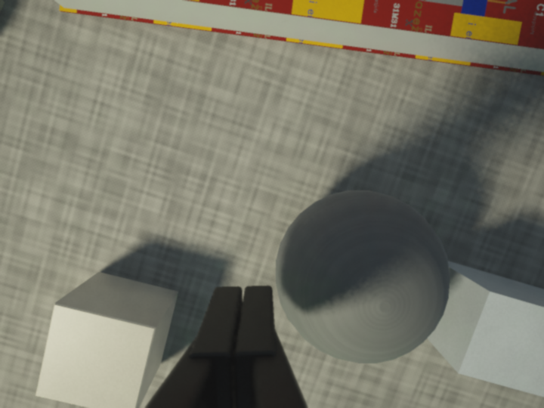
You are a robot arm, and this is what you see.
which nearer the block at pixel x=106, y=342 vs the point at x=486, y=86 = block at pixel x=106, y=342
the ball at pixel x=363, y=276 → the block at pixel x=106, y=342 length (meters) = 0.10
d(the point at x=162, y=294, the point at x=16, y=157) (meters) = 0.09
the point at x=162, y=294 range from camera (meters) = 0.18
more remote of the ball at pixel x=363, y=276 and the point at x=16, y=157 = point at x=16, y=157
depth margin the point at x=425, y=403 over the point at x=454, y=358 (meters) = 0.05
